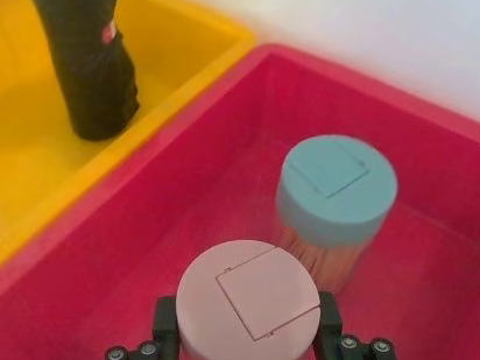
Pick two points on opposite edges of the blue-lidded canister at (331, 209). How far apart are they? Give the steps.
Real size ≈ 4.7 cm
Endpoints: (280, 178), (375, 235)
Apparent size = sqrt((375 - 280)^2 + (235 - 178)^2) = 111 px
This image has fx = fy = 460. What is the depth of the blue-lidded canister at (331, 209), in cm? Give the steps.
Distance from the camera = focal length * real size / apparent size = 460 * 4.7 / 111 = 19.5 cm
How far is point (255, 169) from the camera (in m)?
0.305
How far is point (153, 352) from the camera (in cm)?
14.8
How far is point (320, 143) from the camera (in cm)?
20.7
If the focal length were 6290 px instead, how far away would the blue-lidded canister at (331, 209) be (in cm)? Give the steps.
Distance from the camera = focal length * real size / apparent size = 6290 * 4.7 / 111 = 266.3 cm
